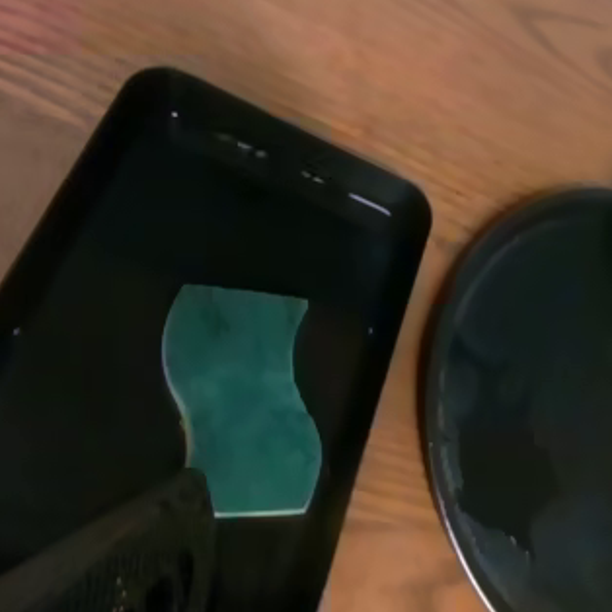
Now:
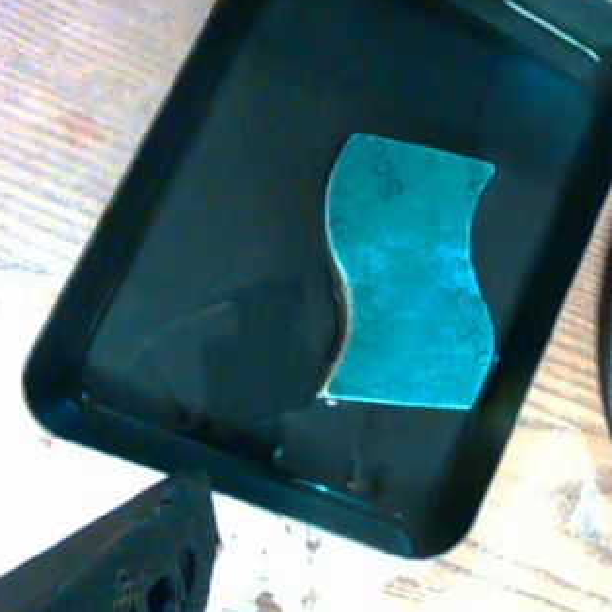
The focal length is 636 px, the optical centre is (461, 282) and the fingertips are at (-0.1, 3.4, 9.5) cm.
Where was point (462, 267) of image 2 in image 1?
[288, 389]
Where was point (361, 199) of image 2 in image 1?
[193, 340]
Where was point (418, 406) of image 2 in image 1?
[254, 515]
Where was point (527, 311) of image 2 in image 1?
[351, 421]
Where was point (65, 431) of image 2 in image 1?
out of view
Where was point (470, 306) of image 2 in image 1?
[298, 421]
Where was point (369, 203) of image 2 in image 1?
[200, 342]
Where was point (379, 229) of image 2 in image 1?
[210, 363]
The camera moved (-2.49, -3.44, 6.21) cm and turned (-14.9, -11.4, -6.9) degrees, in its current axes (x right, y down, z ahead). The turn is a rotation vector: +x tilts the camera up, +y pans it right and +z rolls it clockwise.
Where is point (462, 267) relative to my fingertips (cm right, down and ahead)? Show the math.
Same point in image 1: (288, 389)
Lens distortion: small
Corrected for the turn = (288, 389) rotated by (14.9, 11.4, 6.9) degrees = (418, 208)
Disparity in y = 208 - 267 = -59 px
Pixels from centre = 208 - 282 = -74 px
Depth = (focal length · move down - pixels from centre · move ahead) / disparity = (636 · (-3.44) - (-74) · 6.21) / (-59) = (-2187.84 - (-459.54)) / (-59) = -1728.3 / (-59) = 29.3 cm
Right of the camera = (x - centre x) · depth / focal length = (462 - 461) · 29.3 / 636 = 0.0 cm
Down from the camera = (y - centre y) · depth / focal length = (267 - 282) · 29.3 / 636 = -0.7 cm
Offset = (right, down, depth) - fingertips = (0.0, -0.7, 29.3) - (-0.1, 3.4, 9.5) = (0.1, -4.1, 19.8) cm
Between the fingers? no
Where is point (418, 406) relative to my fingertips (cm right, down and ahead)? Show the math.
Same point in image 1: (254, 515)
Lens distortion: small
Corrected for the turn = (254, 515) rotated by (14.9, 11.4, 6.9) degrees = (380, 318)
Disparity in y = 318 - 406 = -88 px
Pixels from centre = 318 - 282 = 36 px
Depth = (focal length · move down - pixels from centre · move ahead) / disparity = (636 · (-3.44) - 36 · 6.21) / (-88) = (-2187.84 - 223.56) / (-88) = -2411.4 / (-88) = 27.4 cm
Right of the camera = (x - centre x) · depth / focal length = (418 - 461) · 27.4 / 636 = -1.9 cm
Down from the camera = (y - centre y) · depth / focal length = (406 - 282) · 27.4 / 636 = 5.3 cm
Offset = (right, down, depth) - fingertips = (-1.9, 5.3, 27.4) - (-0.1, 3.4, 9.5) = (-1.8, 1.9, 17.9) cm
Between the fingers? no
